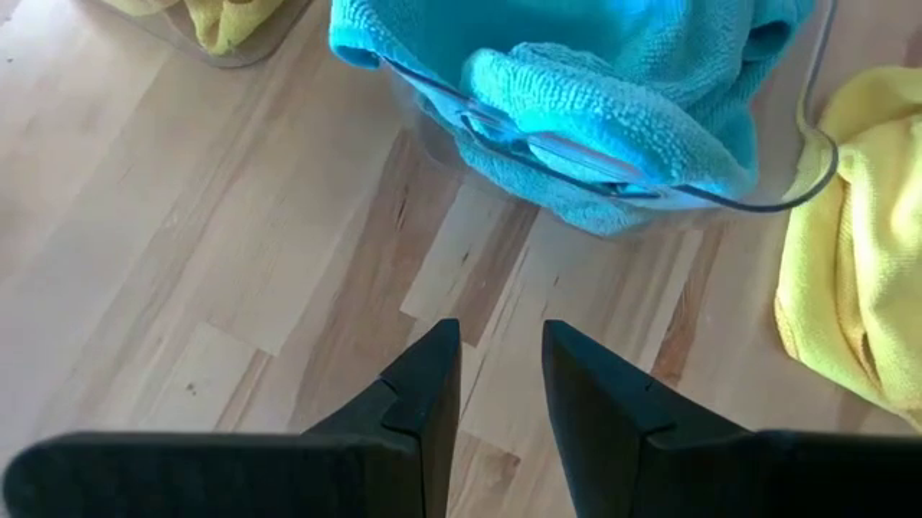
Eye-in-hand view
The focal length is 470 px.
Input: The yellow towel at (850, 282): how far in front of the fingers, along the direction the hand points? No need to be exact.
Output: Looks like 12 centimeters.
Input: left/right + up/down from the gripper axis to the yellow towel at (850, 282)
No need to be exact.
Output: The gripper should go 19 centimeters right and 4 centimeters down.
